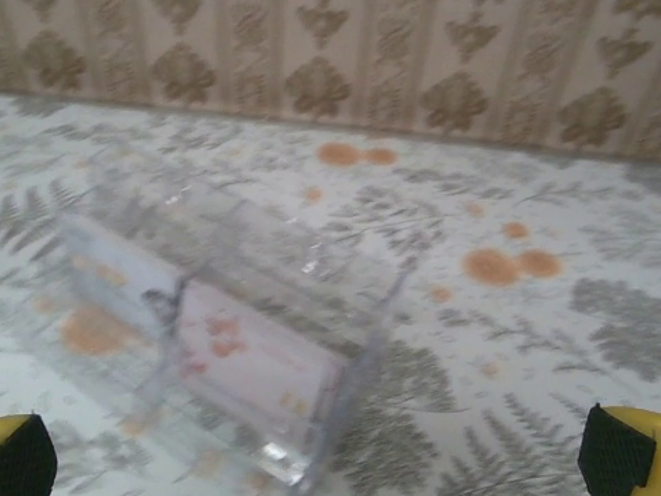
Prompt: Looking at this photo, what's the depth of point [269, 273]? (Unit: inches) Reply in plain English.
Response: The range from the camera to point [269, 273] is 14.9 in.

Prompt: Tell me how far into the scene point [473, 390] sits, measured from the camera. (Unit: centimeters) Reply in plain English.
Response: The depth of point [473, 390] is 33.8 cm.

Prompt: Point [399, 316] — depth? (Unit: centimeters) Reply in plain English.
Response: The z-distance from the camera to point [399, 316] is 37.6 cm.

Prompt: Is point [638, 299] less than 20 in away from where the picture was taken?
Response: Yep.

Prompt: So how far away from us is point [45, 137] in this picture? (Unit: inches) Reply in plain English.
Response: The camera is separated from point [45, 137] by 19.5 in.

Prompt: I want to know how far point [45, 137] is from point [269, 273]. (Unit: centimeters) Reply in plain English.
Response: The real-world distance between point [45, 137] and point [269, 273] is approximately 28.2 cm.

